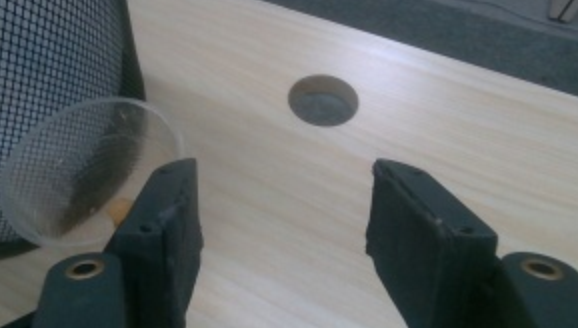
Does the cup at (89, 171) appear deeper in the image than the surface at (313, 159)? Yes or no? no
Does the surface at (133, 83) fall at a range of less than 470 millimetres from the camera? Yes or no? yes
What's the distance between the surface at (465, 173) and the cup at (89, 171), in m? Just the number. 0.226
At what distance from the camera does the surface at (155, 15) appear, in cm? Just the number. 36.0
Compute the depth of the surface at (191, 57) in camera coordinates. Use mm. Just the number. 331
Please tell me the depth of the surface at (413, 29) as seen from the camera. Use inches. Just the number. 53.0
